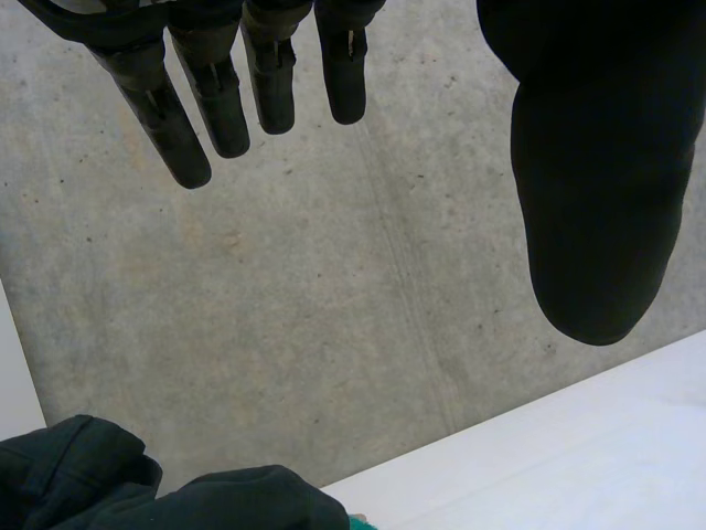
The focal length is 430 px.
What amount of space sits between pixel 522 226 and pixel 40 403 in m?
0.804

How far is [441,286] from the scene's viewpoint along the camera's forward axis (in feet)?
2.386

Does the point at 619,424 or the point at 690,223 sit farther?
the point at 690,223

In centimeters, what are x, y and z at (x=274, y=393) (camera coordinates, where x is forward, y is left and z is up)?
(67.1, 12.4, -19.4)

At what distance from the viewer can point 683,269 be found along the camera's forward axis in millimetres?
816

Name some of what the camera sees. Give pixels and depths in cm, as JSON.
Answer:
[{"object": "dark garment", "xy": [134, 490], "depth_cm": 29.5}]

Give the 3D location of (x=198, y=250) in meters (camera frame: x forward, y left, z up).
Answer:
(0.659, 0.238, 0.028)

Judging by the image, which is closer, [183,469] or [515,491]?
[515,491]

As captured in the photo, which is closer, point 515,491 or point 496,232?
point 515,491

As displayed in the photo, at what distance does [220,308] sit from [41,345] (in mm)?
254

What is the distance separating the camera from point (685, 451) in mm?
482

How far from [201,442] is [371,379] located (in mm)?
276

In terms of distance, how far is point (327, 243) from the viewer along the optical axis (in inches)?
27.36

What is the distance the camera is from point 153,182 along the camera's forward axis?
2.138 ft

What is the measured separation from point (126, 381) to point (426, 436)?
0.474 metres

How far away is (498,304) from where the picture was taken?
2.442 ft

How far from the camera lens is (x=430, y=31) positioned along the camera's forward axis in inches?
29.32

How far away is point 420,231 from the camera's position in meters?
0.725
